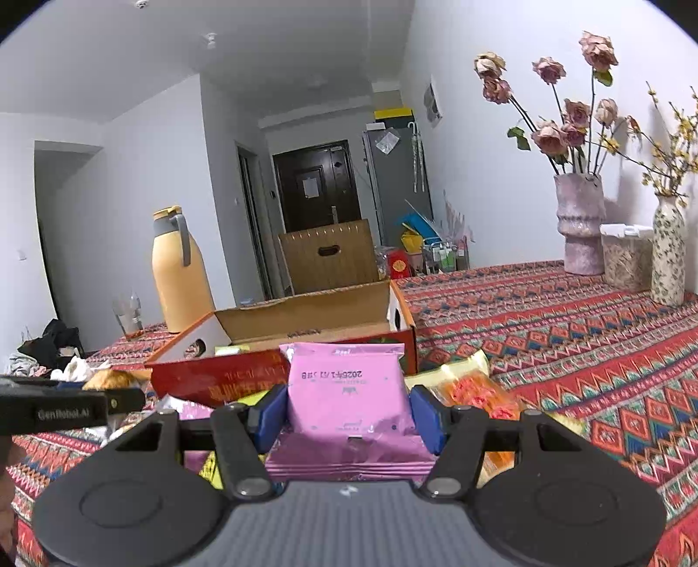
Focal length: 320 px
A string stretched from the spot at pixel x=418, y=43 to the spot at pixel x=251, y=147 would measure 2.70 metres.
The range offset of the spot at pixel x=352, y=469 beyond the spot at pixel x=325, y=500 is 0.06 metres.
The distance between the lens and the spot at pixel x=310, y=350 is 0.16 metres.
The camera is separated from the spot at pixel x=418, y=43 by 1.90 metres.
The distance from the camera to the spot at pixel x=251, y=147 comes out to 3.84 metres.
